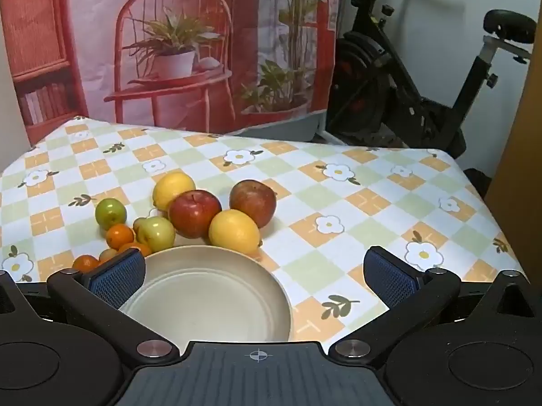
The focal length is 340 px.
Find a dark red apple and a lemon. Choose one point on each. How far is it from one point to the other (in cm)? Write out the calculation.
Dark red apple: at (251, 196), depth ≈ 42.3 cm
Lemon: at (233, 231), depth ≈ 38.4 cm
Difference in the image plane ≈ 4.2 cm
Depth difference = 42.3 - 38.4 = 3.9 cm
Straight-line distance = √(difference in the image plane² + depth difference²) = √(4.2² + 3.9²) = 5.7 cm
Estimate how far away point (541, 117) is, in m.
0.577
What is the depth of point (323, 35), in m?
1.307
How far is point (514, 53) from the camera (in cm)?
80.8
